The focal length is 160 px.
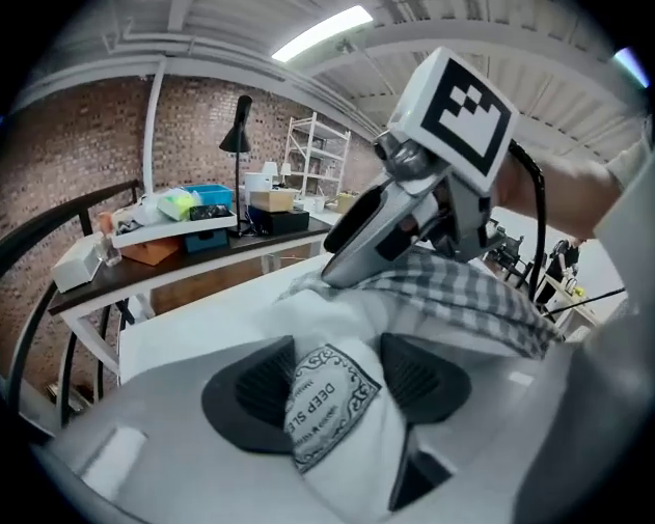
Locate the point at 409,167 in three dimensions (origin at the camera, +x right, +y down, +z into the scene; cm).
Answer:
(6.3, -7.4, 10.3)

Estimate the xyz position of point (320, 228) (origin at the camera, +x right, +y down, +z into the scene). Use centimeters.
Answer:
(-3.7, -16.7, 78.1)

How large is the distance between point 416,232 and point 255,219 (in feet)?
2.269

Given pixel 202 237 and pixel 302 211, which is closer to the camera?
pixel 202 237

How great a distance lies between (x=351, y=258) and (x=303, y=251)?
6.414 ft

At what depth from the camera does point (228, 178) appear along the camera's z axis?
2049 millimetres

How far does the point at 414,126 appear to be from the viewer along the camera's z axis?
0.072m

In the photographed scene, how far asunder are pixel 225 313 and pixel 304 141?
3.365 m

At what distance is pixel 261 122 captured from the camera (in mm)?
1924

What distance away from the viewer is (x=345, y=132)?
3.117m

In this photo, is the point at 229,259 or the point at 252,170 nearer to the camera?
the point at 229,259

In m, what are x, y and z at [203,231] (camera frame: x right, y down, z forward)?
(-0.385, -0.092, 0.418)

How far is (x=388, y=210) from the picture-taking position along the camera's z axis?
0.117m

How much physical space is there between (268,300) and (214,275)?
5.041 ft

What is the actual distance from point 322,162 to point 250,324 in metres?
3.654

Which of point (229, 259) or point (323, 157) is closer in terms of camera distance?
point (229, 259)

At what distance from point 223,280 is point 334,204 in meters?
1.289

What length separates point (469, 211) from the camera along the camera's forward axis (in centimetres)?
9.5

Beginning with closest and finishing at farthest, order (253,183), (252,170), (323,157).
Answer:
(253,183) < (252,170) < (323,157)

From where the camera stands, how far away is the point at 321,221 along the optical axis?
89.4 centimetres

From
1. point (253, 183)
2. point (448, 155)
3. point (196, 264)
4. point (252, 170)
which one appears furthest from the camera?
point (252, 170)

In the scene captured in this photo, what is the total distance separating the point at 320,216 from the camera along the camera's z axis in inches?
38.35

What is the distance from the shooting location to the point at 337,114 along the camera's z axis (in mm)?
2690
